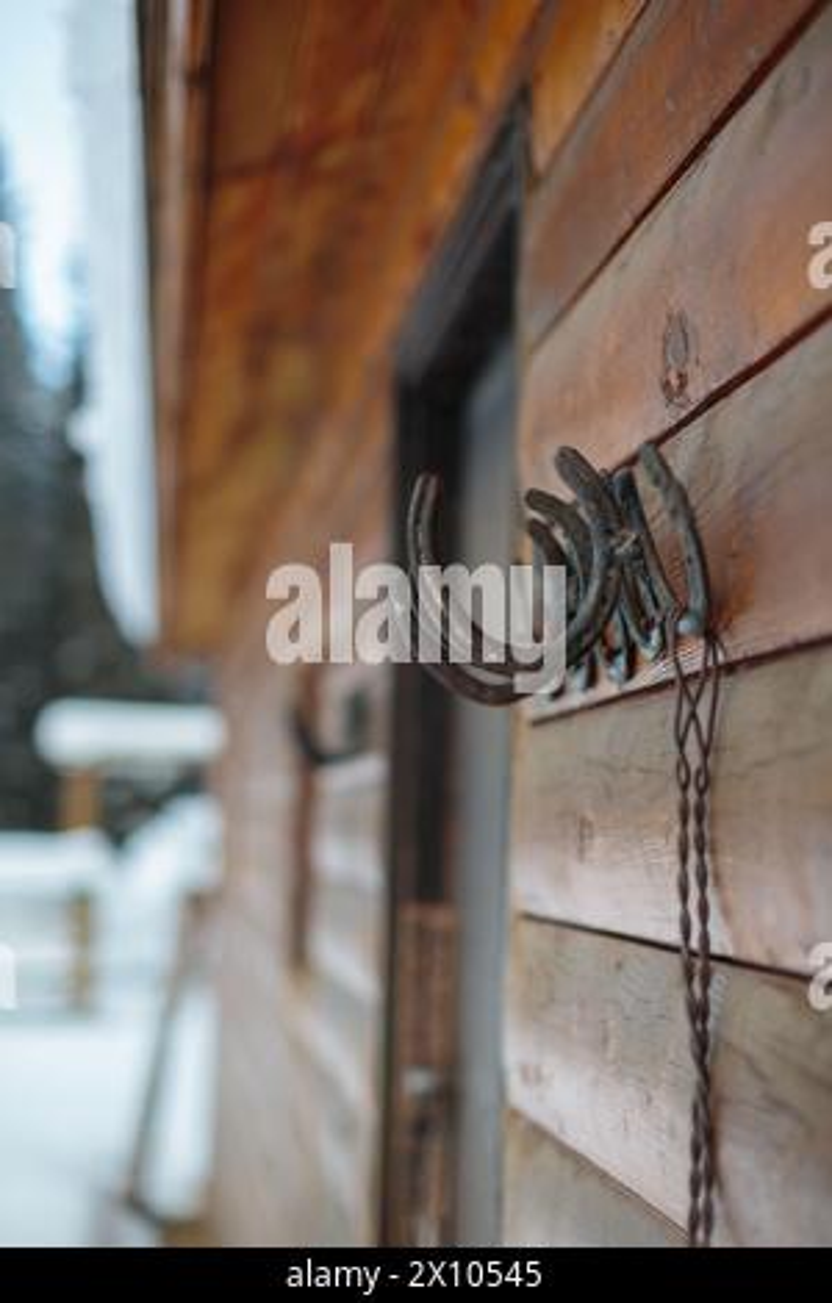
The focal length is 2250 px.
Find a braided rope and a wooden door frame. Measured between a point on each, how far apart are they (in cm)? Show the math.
Braided rope: pixel (697, 905), depth ≈ 106.9 cm
Wooden door frame: pixel (422, 711), depth ≈ 186.4 cm
Difference across the image ≈ 14.6 cm
Depth difference = 186.4 - 106.9 = 79.5 cm
Distance = √(difference across the image² + depth difference²) = √(14.6² + 79.5²) = 80.8 cm
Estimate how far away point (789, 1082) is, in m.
0.99
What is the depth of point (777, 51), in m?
1.04
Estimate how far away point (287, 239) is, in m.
1.92
